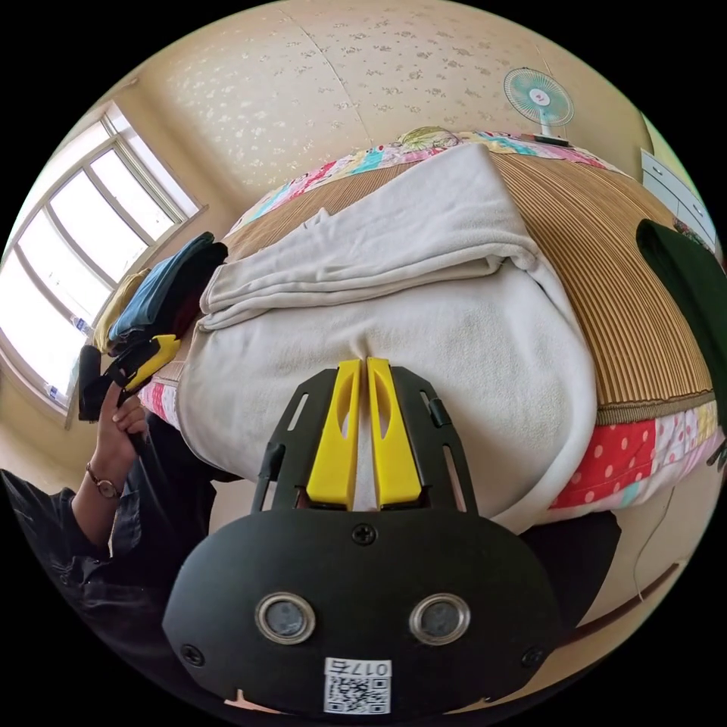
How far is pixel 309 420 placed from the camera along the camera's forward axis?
0.084 meters

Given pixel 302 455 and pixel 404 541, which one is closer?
pixel 404 541

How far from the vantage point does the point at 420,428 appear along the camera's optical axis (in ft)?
0.264

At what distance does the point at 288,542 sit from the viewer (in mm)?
41

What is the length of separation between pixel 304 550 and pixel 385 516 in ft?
0.074

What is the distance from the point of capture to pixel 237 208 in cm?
143.6

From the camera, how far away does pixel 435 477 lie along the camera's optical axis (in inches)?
2.50

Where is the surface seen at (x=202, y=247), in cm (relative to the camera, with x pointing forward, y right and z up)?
(45.2, -46.6, 35.9)

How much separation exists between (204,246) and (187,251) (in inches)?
2.26

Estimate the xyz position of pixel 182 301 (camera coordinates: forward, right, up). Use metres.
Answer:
(0.463, -0.517, 0.201)

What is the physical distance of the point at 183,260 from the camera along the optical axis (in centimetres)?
42.0

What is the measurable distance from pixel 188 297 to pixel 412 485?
2.343ft

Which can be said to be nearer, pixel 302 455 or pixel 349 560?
pixel 349 560

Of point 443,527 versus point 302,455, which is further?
point 302,455

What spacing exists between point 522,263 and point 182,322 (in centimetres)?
73.3

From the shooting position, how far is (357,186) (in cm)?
51.2

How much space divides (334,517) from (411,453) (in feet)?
0.118

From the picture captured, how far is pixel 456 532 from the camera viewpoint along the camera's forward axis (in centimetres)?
4.3

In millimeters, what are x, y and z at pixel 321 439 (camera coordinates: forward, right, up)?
(76, -15, -26)

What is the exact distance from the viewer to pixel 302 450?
72 mm

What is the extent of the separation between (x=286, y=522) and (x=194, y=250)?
714 millimetres
